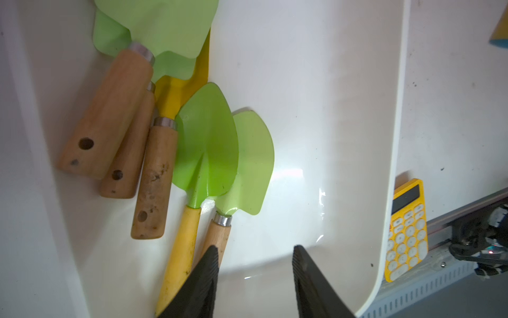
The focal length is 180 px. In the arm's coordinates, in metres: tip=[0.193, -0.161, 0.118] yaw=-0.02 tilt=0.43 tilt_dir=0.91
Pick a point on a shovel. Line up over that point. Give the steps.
Shovel: pixel (244, 197)
Where the gripper would land: (231, 197)
Offset right in the image ≈ 0.013 m
Offset up in the image ≈ -0.001 m
Image right, in the arm's axes = (cos(yaw), sin(yaw)) = (cos(-0.02), sin(-0.02)) = (1.000, -0.020)
Image up, in the arm's axes = (-sin(yaw), cos(yaw)) = (0.020, 1.000)
Move = offset right * image right + offset up * image up = 0.013 * (1.000, -0.020) + (-0.001) * (0.020, 1.000) = (0.013, -0.001) m
Goal = tip + move = (0.193, -0.161) + (0.013, -0.001) = (0.206, -0.162) m
Distance to move = sqrt(0.013^2 + (-0.001)^2) = 0.013 m
Lined up before moving (within 0.02 m)? 0.013 < 0.02, so yes
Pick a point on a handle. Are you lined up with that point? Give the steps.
Handle: pixel (150, 212)
Where the gripper would land: (231, 197)
Offset right in the image ≈ -0.063 m
Offset up in the image ≈ 0.009 m (measured parallel to the ground, though from here the point appears below the landing spot)
Image right, in the arm's axes = (cos(yaw), sin(yaw)) = (cos(-0.02), sin(-0.02)) = (1.000, -0.020)
Image up, in the arm's axes = (-sin(yaw), cos(yaw)) = (0.020, 1.000)
Move = offset right * image right + offset up * image up = -0.063 * (1.000, -0.020) + 0.009 * (0.020, 1.000) = (-0.063, 0.010) m
Goal = tip + move = (0.193, -0.161) + (-0.063, 0.010) = (0.130, -0.151) m
Distance to move = sqrt((-0.063)^2 + 0.010^2) = 0.064 m
Lined up (within 0.02 m)? 0.064 >= 0.02, so no
